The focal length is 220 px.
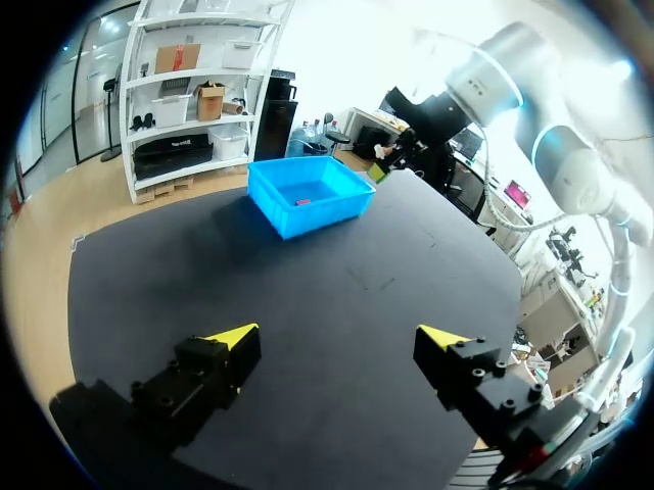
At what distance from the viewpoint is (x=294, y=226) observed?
35.7cm

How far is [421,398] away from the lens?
0.233 m

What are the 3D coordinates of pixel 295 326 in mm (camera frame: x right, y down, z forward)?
(-54, 100, 267)

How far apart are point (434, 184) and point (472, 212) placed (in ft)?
1.672

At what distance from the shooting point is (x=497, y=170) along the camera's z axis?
6.897 feet

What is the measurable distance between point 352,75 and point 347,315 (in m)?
2.865

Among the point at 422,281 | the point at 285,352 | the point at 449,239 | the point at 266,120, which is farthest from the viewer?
the point at 266,120

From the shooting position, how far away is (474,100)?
172 mm

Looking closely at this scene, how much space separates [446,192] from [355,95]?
176.9cm

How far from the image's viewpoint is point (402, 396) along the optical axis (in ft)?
0.760

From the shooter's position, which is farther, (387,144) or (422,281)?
(387,144)

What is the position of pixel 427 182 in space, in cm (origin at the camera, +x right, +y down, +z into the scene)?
(83.0, -61.8, 177.9)

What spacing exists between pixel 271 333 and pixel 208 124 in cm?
161.1

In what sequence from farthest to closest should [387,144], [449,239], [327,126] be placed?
1. [387,144]
2. [327,126]
3. [449,239]

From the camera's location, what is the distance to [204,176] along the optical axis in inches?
60.42

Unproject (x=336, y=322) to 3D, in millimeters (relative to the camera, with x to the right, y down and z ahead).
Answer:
(0, 101, 289)

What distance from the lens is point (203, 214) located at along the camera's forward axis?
1.136 feet

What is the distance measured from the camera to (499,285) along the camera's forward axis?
506 mm

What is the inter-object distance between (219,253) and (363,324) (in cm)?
24.6

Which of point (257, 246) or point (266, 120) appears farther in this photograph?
point (266, 120)

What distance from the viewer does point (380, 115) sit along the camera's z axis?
2.447 m

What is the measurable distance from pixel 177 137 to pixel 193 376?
2.042 meters

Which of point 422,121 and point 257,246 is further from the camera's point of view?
point 257,246
